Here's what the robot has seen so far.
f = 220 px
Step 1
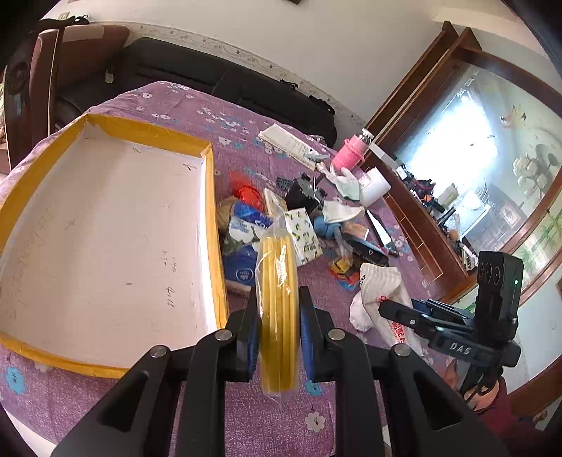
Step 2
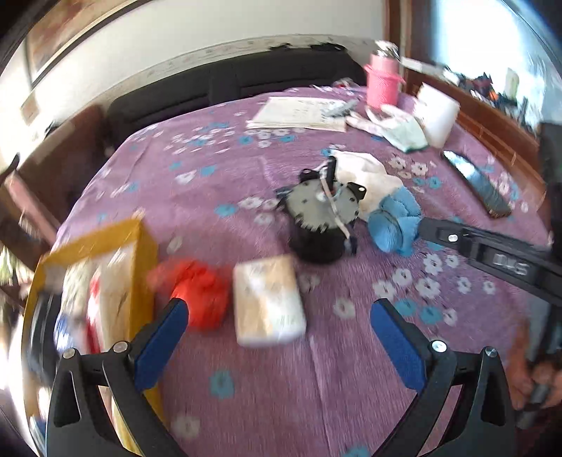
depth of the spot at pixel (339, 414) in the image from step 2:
109 mm
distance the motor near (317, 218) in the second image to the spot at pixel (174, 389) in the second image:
178 mm
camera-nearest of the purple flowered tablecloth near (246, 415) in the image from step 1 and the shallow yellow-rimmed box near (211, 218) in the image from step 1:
The purple flowered tablecloth
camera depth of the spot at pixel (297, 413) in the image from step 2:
113 mm
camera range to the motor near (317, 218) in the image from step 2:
156 mm
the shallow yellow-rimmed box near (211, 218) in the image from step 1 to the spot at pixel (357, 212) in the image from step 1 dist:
271 mm
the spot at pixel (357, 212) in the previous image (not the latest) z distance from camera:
375 mm
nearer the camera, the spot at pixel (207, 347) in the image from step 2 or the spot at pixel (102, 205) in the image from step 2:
The spot at pixel (207, 347) in the image from step 2
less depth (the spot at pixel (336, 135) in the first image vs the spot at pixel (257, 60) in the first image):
The spot at pixel (257, 60) in the first image
